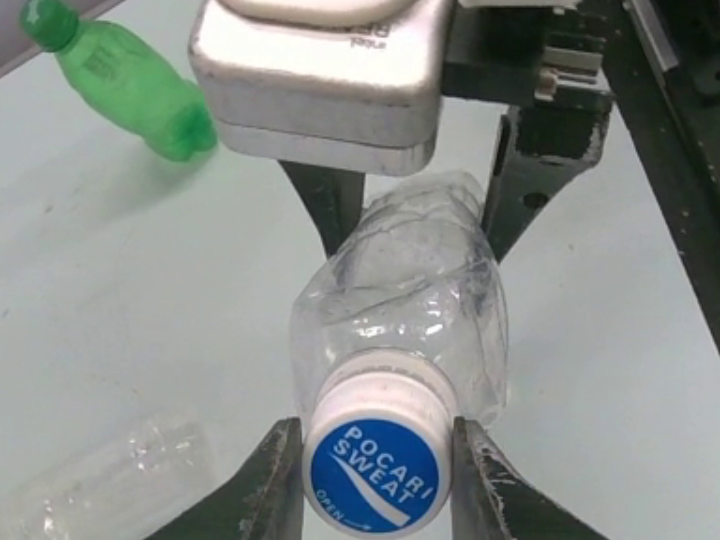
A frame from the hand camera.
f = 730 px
If you want to line up with the green bottle at x=119, y=74, is it a left or a right move? left
What is the distance that the fingertips are from the green cap at x=49, y=21? Measure in cm. Leave out the unit. 42.8
Please estimate how far the green bottle at x=119, y=74 lies ahead of the gripper tips along its pointing axis. Measure in cm. Leave out the unit. 37.9
